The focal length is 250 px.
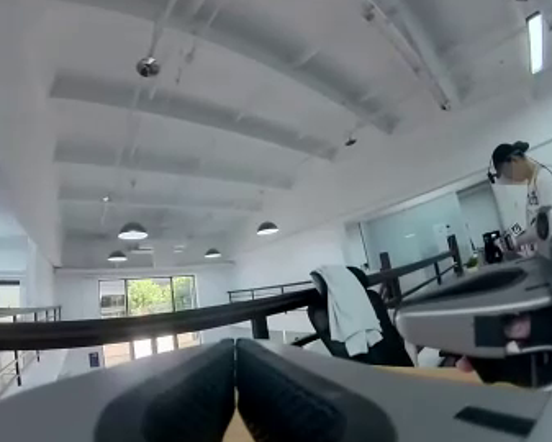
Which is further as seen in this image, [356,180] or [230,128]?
[356,180]

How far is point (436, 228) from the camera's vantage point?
15.409 ft

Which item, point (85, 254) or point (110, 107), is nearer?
point (110, 107)

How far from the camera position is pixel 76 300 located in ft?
13.978

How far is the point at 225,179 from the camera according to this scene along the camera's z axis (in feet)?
15.933

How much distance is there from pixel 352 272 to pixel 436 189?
3.786 meters

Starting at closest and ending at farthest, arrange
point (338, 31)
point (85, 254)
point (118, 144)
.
point (338, 31) → point (118, 144) → point (85, 254)

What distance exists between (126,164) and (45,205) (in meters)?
1.555

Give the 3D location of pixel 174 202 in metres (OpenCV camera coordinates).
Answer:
(-2.251, -0.422, 5.170)

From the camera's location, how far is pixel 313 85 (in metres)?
2.948

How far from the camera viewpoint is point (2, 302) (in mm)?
3011

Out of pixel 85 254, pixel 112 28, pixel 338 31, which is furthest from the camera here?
pixel 85 254

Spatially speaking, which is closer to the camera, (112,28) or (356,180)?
(112,28)

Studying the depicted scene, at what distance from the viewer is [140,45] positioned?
2001 millimetres

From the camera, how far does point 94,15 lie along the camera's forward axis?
1.482 m

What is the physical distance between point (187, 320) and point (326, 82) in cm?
339.5

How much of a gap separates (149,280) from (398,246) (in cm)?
552.5

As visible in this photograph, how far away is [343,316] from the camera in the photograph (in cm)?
98.0

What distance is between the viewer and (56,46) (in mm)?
1588

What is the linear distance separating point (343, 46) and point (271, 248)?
170.72 inches

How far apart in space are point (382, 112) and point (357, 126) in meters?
0.517

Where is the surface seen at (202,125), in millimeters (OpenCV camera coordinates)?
(-1032, -1398, 3305)

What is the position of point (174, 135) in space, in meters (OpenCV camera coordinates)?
(-1.595, -1.397, 3.595)
